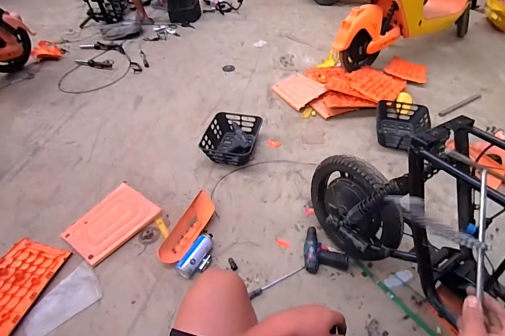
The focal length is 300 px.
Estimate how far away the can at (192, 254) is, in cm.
112.8
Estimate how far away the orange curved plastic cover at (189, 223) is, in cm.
121.9
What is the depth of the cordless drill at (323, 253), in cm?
115.6
